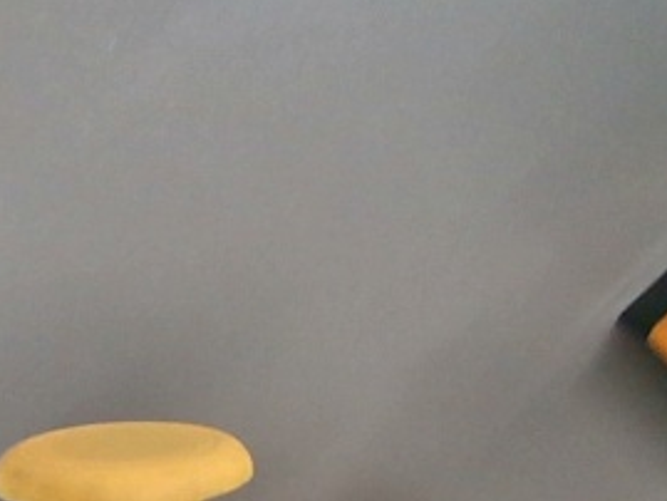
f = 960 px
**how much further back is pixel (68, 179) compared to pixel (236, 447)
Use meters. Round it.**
approx. 0.27 m

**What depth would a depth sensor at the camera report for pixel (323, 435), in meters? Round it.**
approx. 0.45 m

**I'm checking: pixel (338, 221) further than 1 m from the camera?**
no

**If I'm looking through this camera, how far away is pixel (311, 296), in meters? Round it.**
approx. 0.44 m

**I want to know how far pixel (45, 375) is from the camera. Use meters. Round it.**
approx. 0.43 m

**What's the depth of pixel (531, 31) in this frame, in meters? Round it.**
approx. 0.44 m

